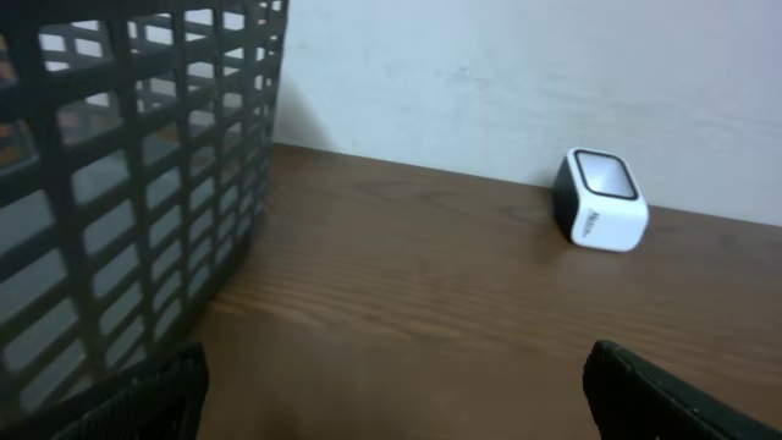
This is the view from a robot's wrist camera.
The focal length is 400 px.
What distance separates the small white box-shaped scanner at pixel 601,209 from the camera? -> 0.468 m
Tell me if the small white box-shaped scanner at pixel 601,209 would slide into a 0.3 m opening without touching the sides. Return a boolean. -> true
